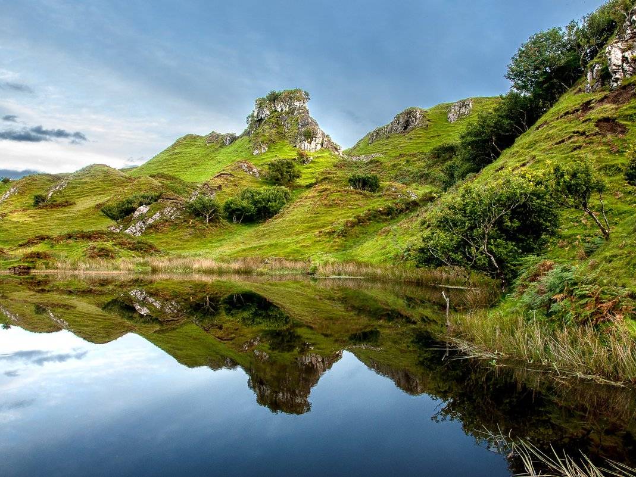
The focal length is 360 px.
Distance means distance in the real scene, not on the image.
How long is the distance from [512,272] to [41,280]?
50432mm

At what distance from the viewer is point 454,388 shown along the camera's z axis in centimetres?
1043

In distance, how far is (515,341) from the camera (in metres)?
12.8

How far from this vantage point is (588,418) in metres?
8.06

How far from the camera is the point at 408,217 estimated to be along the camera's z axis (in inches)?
2705

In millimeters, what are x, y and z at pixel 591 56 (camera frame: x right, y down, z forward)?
(54464, -36228, 69312)

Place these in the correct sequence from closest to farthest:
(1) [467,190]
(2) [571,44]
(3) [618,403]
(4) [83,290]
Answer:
(3) [618,403]
(1) [467,190]
(4) [83,290]
(2) [571,44]

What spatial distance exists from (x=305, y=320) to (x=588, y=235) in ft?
76.2

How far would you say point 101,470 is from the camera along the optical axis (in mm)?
6785

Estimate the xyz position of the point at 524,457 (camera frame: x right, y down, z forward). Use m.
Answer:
(3.92, 4.14, 6.64)

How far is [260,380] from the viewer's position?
11.3 meters

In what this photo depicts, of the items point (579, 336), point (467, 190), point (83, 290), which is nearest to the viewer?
point (579, 336)

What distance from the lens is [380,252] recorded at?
55.2 metres

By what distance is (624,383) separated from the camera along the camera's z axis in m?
9.56

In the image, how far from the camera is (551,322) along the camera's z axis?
1343 cm

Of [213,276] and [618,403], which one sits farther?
[213,276]

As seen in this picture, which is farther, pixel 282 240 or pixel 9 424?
pixel 282 240

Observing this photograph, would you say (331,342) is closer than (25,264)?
Yes

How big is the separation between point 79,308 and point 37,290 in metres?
13.7

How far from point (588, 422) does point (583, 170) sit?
18.0 meters

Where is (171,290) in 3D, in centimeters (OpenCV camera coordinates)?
(-1410, 502, 3490)

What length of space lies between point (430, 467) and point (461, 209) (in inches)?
845

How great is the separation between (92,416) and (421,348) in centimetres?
1166
